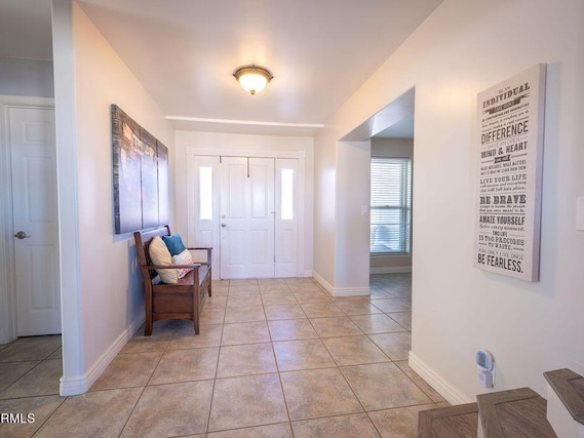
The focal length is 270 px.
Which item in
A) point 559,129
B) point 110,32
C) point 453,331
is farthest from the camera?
point 110,32

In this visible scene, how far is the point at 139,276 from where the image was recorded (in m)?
2.72

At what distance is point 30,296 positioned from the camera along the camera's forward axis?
7.51ft

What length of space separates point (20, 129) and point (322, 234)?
11.5 feet

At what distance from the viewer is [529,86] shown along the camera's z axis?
3.78 feet

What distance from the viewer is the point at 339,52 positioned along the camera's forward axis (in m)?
2.20

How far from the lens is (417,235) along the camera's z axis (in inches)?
76.4

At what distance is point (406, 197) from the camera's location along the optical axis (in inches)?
193

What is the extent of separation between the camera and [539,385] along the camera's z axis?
3.77 feet

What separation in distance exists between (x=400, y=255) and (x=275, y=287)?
98.2 inches

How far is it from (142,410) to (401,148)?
4.96 meters

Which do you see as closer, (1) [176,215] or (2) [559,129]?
(2) [559,129]

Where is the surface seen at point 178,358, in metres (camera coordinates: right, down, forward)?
(-0.91, 1.11, 2.09)

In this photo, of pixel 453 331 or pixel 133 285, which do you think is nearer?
pixel 453 331

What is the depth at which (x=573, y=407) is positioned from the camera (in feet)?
2.67

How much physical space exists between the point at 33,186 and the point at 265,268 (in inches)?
122

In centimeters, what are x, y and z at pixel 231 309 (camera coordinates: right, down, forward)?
(-72, 106, 310)

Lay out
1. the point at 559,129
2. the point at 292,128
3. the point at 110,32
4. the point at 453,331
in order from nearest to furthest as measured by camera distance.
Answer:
the point at 559,129 < the point at 453,331 < the point at 110,32 < the point at 292,128

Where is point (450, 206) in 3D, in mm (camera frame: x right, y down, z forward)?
(941, -73, 1617)

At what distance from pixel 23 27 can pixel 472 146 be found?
305 cm

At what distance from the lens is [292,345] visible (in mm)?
2311

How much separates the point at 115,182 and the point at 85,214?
1.45ft

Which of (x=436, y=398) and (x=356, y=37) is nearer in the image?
(x=436, y=398)
